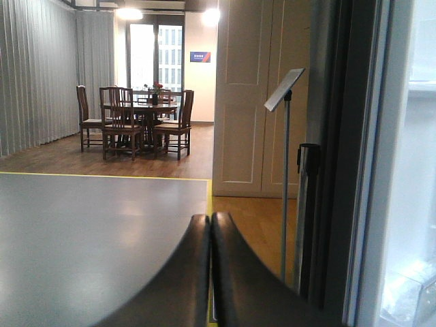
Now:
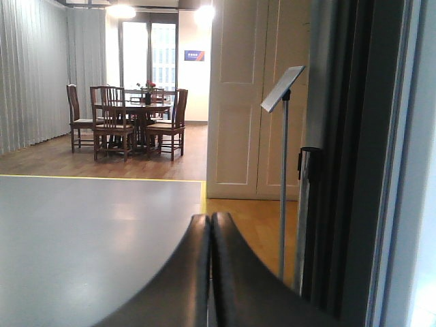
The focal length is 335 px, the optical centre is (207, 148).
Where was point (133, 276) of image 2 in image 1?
[142, 268]
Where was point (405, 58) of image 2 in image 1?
[376, 66]
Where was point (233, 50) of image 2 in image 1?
[238, 52]
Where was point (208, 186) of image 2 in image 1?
[213, 184]
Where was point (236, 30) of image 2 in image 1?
[241, 33]
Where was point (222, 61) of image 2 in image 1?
[227, 63]
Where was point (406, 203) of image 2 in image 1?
[378, 187]
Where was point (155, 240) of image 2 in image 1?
[163, 235]
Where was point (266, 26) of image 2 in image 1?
[270, 29]
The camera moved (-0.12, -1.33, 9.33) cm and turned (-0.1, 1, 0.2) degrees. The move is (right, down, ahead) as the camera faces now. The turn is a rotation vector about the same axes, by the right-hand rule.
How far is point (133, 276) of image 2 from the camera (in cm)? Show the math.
Same point in image 1: (142, 268)
Lens distortion: small
Without the rotation = (142, 268) rotated by (0.1, -1, -0.2) degrees = (136, 268)
Disparity in y = 268 − 276 = -8 px, too small to triangulate
Depth by eye ≈ 185.9 cm
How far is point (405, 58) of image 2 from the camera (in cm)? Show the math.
Same point in image 1: (376, 66)
Lens distortion: small
Without the rotation = (376, 66) rotated by (0.1, -1, -0.2) degrees = (369, 66)
Disparity in x = 369 − 405 = -36 px
Pixels from centre = 369 − 207 = 162 px
Depth = (focal length × move right − pixels from centre × move ahead) / disparity = (335 × (-0.12) − 162 × 9.33) / (-36) = (-40.2 − 1511.46) / (-36) = -1551.66 / (-36) = 43.1 cm
